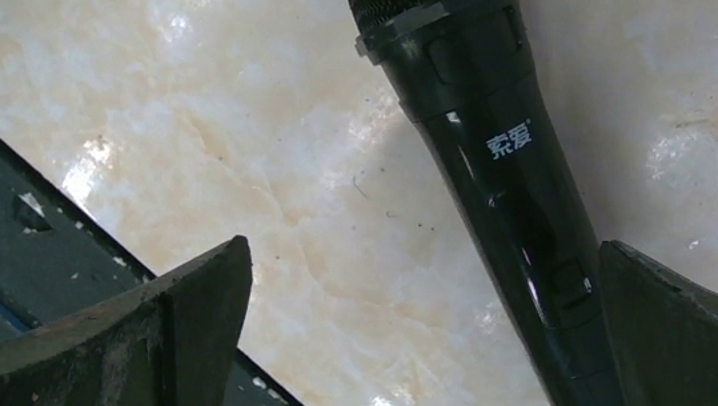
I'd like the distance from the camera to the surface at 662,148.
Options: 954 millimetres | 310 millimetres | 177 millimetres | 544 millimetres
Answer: 177 millimetres
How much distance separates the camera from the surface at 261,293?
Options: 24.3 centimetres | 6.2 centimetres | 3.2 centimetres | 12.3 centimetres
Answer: 24.3 centimetres
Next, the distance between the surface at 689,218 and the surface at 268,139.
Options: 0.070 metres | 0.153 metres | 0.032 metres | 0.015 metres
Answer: 0.153 metres
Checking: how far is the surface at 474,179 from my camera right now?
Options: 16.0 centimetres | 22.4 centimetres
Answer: 16.0 centimetres
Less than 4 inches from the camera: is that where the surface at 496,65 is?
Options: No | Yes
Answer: No
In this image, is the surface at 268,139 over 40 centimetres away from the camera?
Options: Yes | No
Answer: No
